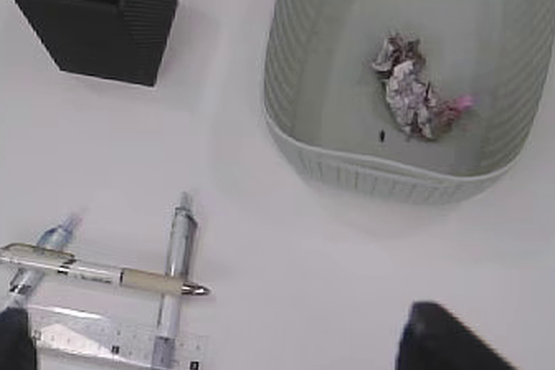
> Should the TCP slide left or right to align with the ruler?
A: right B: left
B: left
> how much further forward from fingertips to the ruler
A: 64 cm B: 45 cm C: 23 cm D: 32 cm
D: 32 cm
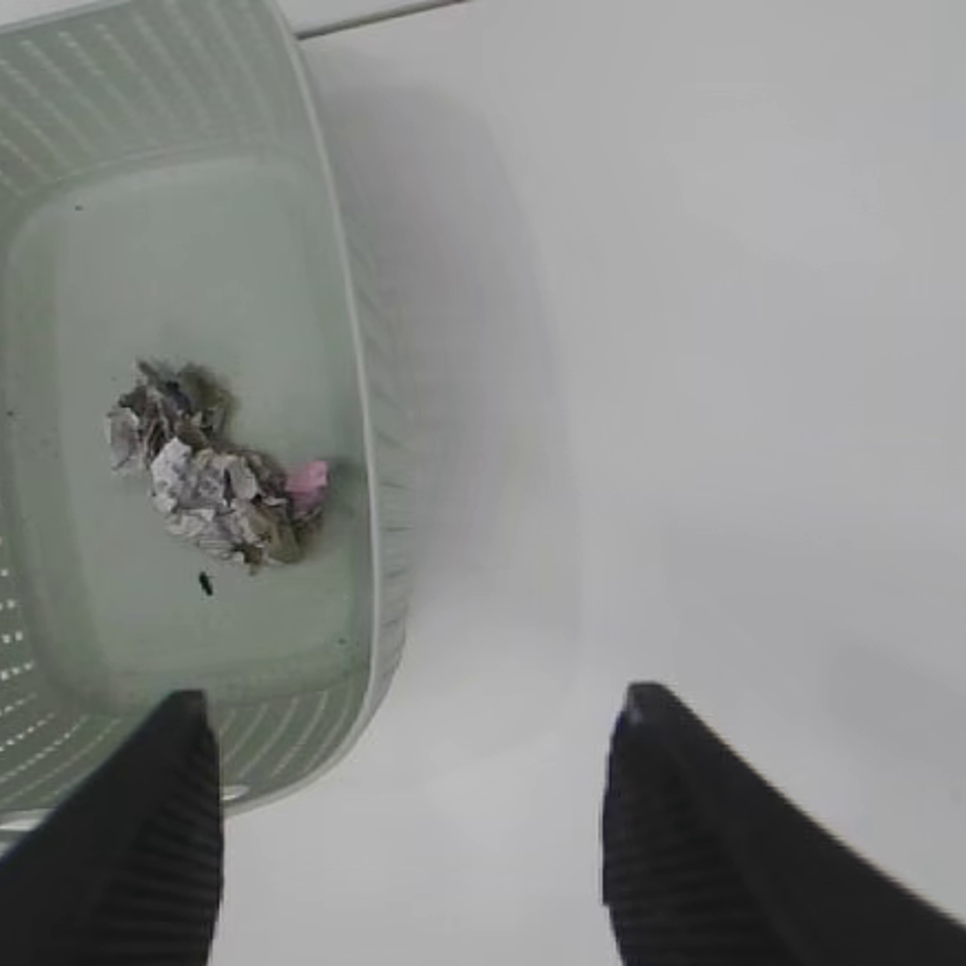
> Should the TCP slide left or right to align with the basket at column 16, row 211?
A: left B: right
A: left
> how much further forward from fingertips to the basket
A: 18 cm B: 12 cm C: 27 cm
C: 27 cm
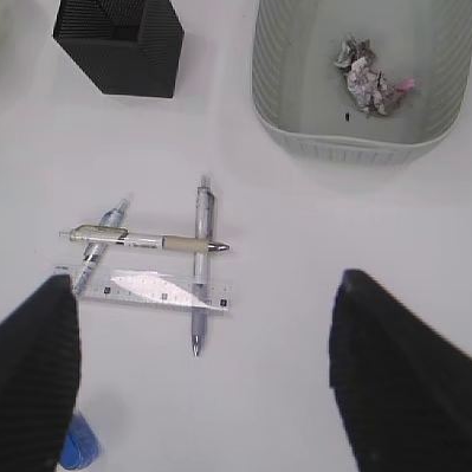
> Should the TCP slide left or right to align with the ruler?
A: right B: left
B: left
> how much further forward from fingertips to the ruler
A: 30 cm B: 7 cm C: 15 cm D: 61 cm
A: 30 cm
